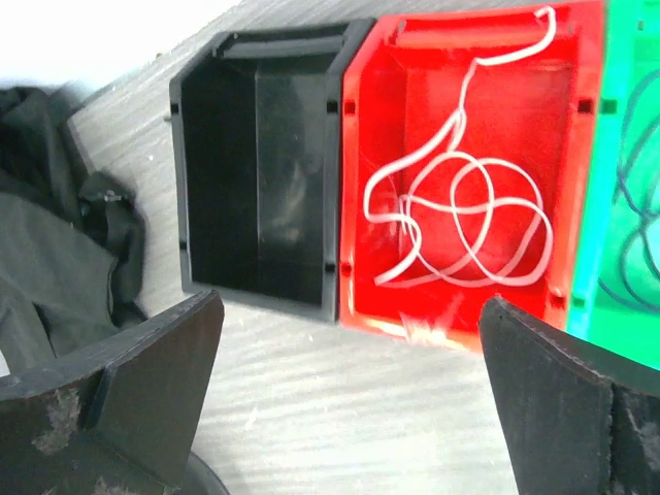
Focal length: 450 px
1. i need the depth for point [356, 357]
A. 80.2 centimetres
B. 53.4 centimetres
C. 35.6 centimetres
C.
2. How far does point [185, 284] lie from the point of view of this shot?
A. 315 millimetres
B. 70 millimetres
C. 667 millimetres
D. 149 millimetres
A.
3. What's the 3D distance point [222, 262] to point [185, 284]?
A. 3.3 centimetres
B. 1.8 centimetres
A.
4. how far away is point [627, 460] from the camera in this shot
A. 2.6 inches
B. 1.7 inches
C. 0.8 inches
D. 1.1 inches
A.
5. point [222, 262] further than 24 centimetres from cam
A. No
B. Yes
B.
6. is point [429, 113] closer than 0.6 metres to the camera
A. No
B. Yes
B.
